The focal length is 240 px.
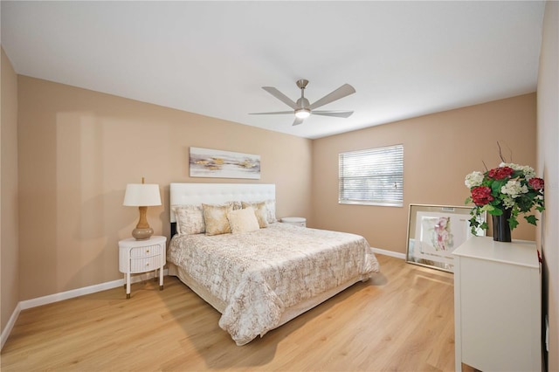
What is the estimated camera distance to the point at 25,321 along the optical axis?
2.28 m

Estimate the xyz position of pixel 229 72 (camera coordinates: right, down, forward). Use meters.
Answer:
(-0.53, -1.20, 2.48)

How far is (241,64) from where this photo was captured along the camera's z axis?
232 centimetres

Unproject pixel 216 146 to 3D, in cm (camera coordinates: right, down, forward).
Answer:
(-109, -68, 406)

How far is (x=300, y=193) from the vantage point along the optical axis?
17.9ft

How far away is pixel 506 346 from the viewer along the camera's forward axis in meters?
1.47

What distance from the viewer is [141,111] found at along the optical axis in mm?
3295

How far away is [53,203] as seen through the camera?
2.69 m

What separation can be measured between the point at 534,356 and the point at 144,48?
355cm

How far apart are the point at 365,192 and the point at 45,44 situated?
4.84m

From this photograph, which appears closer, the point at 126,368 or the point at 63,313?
the point at 126,368

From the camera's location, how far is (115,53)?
7.07ft

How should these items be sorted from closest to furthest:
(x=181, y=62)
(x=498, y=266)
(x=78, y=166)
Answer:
(x=498, y=266), (x=181, y=62), (x=78, y=166)

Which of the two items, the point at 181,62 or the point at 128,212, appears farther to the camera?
the point at 128,212

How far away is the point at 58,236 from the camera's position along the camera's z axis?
8.90 feet

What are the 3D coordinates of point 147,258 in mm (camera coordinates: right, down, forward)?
(-1624, 884, 2895)

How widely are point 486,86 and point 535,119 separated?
2.70 ft

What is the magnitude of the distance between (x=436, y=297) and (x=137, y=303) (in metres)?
3.43

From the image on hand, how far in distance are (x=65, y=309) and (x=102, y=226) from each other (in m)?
0.93

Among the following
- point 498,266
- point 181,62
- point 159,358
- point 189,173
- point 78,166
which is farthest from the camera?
point 189,173

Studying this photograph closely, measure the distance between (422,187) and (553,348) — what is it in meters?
3.04

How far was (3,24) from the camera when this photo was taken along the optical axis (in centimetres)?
175

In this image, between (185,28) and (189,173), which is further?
(189,173)
